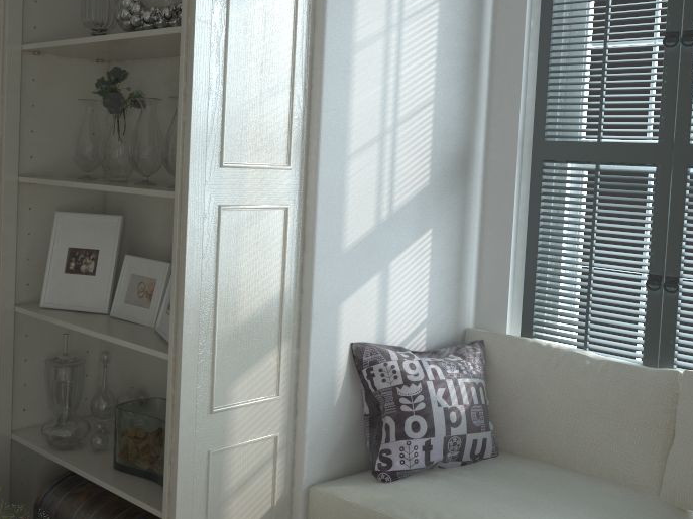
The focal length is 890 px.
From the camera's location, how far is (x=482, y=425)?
8.66 ft

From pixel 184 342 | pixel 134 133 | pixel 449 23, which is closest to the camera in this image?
pixel 184 342

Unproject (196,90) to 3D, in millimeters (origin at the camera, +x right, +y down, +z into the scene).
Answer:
(-351, -396, 2056)

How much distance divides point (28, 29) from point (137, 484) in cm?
142

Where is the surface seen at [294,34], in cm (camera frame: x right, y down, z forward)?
(-13, -58, 227)

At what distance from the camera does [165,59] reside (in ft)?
8.93

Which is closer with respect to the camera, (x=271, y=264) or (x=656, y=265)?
(x=271, y=264)

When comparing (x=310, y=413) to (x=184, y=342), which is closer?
(x=184, y=342)

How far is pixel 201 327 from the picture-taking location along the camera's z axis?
2.15 m

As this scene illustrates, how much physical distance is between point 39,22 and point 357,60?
1.06 m

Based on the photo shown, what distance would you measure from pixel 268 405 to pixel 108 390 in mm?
743

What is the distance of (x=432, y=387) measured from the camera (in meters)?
2.55

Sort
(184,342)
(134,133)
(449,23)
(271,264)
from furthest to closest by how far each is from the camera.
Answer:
(449,23) > (134,133) > (271,264) > (184,342)

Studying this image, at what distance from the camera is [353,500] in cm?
236

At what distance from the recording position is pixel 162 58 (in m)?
2.73

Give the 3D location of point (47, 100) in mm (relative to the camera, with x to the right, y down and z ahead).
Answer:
(-953, -508, 2776)

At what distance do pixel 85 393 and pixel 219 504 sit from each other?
3.12 ft

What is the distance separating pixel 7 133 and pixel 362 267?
3.82ft

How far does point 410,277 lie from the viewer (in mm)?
2696

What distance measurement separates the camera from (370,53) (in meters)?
2.45

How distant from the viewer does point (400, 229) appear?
2639 millimetres

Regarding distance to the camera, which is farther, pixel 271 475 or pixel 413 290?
pixel 413 290

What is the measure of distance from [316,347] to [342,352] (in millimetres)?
111
